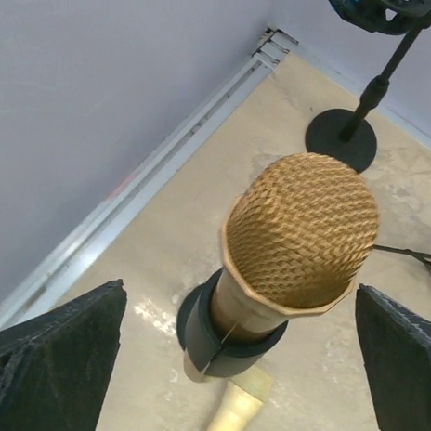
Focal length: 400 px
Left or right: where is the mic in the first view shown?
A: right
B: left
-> A
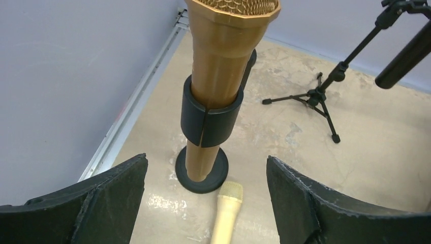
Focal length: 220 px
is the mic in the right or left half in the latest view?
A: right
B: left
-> A
